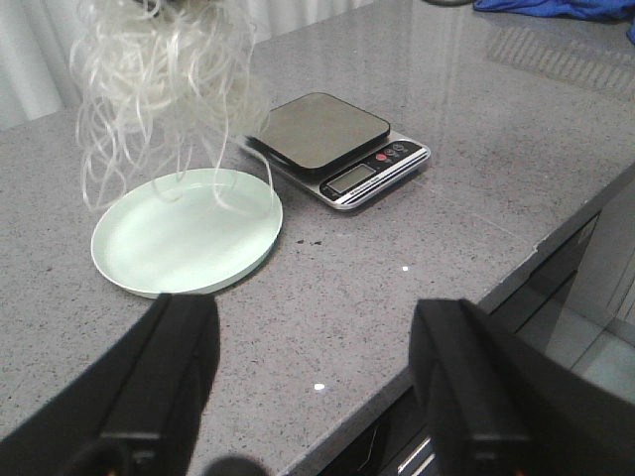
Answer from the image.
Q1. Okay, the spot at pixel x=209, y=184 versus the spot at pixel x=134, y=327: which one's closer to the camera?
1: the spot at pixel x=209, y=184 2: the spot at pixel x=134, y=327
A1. 2

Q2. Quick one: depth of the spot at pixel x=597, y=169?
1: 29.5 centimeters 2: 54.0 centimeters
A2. 2

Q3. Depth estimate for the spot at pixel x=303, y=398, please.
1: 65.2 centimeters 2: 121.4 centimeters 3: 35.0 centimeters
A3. 3

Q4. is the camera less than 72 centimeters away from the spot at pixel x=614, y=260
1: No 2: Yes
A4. 1

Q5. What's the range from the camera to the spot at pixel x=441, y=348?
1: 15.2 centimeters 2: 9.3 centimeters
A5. 2

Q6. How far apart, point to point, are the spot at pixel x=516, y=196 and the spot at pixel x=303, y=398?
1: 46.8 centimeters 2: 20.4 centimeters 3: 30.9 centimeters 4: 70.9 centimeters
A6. 3

